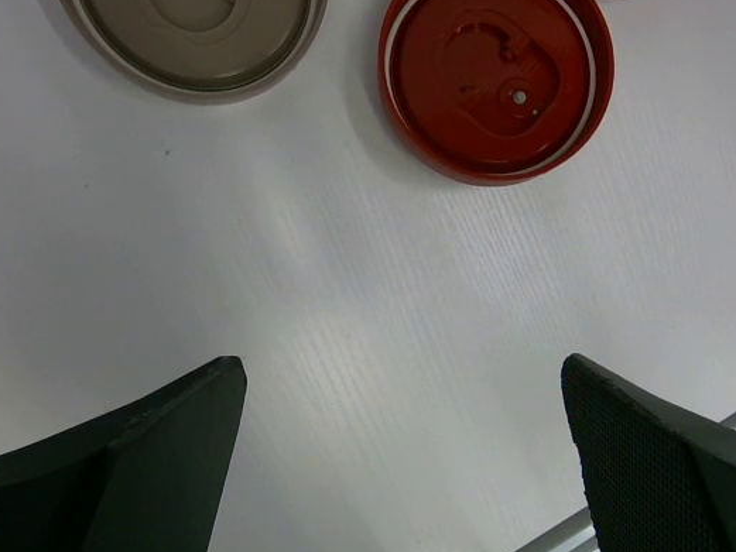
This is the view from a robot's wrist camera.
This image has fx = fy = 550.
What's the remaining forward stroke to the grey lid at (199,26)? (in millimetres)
It's 173 millimetres.
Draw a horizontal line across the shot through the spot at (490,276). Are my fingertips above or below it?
In the shot, the fingertips are below the spot at (490,276).
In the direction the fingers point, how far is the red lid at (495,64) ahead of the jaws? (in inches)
7.5 inches forward.
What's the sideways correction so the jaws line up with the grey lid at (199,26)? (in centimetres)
Looks like 9.1 centimetres to the left.
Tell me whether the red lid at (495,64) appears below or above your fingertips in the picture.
In the picture, the red lid at (495,64) is above the fingertips.
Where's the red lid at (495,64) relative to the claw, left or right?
That's right.
